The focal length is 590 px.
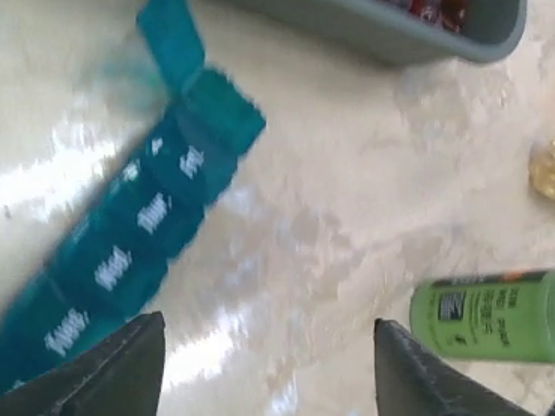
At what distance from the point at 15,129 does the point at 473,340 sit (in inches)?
9.62

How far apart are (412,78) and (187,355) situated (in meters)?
0.233

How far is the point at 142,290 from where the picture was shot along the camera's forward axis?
0.227 meters

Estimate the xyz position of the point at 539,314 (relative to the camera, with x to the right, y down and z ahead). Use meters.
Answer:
(0.128, 0.052, 0.278)

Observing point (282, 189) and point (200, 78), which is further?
point (282, 189)

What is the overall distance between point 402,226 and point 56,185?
0.202 m

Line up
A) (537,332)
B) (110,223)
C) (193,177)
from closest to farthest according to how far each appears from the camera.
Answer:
(110,223) → (193,177) → (537,332)

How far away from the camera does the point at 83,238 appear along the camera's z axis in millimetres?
221

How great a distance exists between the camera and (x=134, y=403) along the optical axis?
0.386 feet

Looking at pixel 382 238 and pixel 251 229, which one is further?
pixel 382 238

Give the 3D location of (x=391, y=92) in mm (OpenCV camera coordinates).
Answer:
(72, -72, 367)

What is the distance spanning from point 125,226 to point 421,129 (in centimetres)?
22.2

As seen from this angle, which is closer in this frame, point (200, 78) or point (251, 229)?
point (200, 78)

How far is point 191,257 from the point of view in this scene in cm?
26.8

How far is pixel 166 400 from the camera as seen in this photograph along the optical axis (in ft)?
0.816

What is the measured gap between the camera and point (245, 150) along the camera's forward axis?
0.271m

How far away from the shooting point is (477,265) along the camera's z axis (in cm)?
39.3

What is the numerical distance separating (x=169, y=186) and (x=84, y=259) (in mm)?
45

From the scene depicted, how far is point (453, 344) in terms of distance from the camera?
12.72 inches

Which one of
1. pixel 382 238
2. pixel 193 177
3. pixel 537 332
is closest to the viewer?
pixel 193 177

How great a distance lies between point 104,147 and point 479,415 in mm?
205

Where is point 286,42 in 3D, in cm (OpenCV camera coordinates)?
(0.5, -9.0, 32.3)

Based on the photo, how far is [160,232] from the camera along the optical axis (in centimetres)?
23.5
